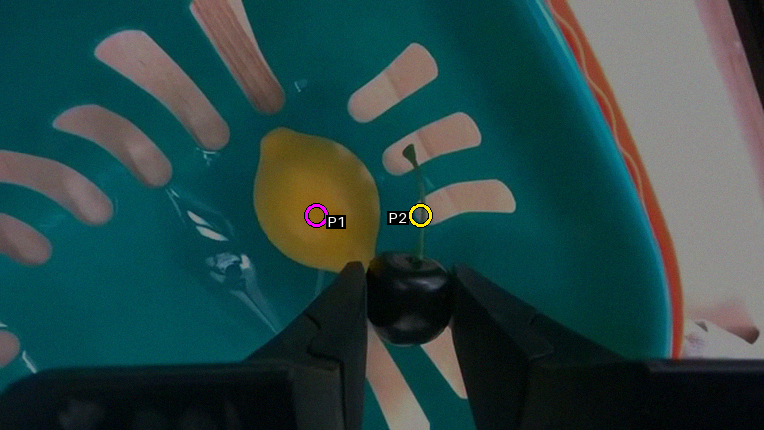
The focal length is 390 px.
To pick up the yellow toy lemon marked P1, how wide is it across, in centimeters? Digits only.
5.3
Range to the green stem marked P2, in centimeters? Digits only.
17.0
